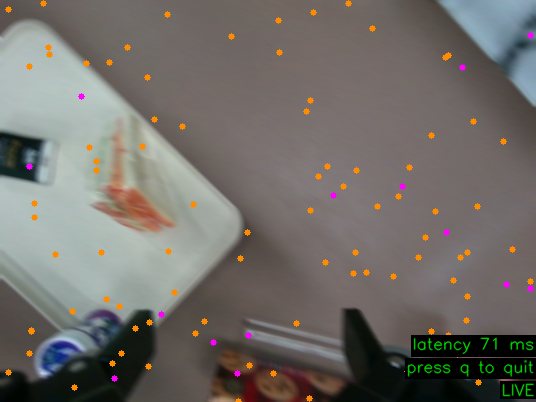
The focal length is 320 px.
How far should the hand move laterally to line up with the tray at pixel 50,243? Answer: 27.6cm left
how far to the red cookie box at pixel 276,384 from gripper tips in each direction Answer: 1.4cm right, 17.6cm down, 18.1cm forward
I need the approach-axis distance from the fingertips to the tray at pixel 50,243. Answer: 25.3cm
